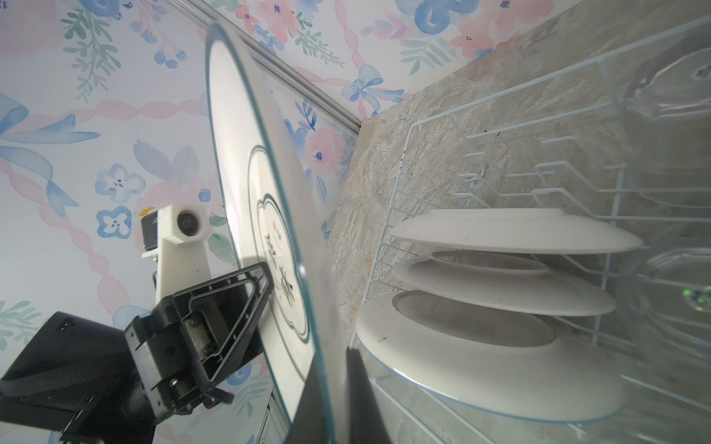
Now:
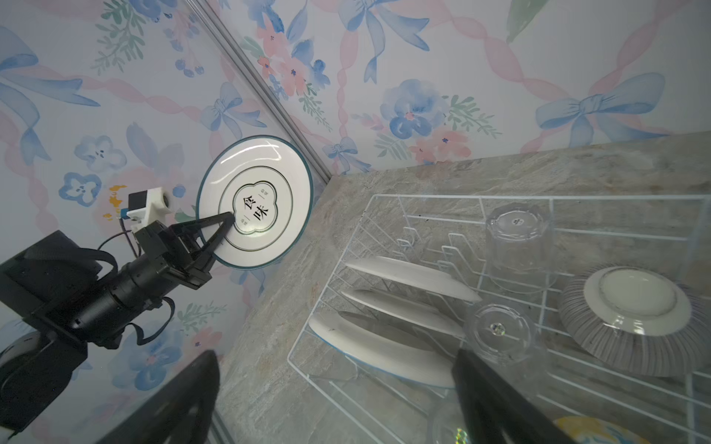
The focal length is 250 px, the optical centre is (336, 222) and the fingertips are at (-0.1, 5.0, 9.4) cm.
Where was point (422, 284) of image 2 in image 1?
[517, 244]
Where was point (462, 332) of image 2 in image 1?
[606, 301]
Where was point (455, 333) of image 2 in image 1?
[592, 309]
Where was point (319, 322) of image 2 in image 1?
[365, 326]
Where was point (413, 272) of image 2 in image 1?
[495, 225]
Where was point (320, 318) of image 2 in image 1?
[367, 316]
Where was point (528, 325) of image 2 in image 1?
out of view
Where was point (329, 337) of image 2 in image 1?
[380, 352]
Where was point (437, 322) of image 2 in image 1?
[553, 297]
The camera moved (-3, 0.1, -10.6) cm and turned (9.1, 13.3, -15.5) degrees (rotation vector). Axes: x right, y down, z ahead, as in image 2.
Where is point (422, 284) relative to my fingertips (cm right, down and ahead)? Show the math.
Match in image 1: (517, 244)
Lens distortion: small, but non-square pixels can throw off triangulation
Estimated depth ≈ 29.1 cm
Right of the camera ≈ 10.1 cm
Down from the camera ≈ 6.9 cm
From the fingertips = (right, down, depth) - fingertips = (10.1, 6.9, 29.1) - (-0.1, 5.0, 9.4) = (10.2, 1.9, 19.7) cm
Is that point where the fingertips would close? no
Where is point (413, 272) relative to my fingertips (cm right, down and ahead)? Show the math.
Match in image 1: (495, 225)
Lens distortion: small, but non-square pixels can throw off triangulation
Estimated depth ≈ 30.9 cm
Right of the camera ≈ 9.6 cm
Down from the camera ≈ 5.8 cm
From the fingertips = (right, down, depth) - fingertips = (9.6, 5.8, 30.9) - (-0.1, 5.0, 9.4) = (9.7, 0.8, 21.5) cm
Is that point where the fingertips would close? no
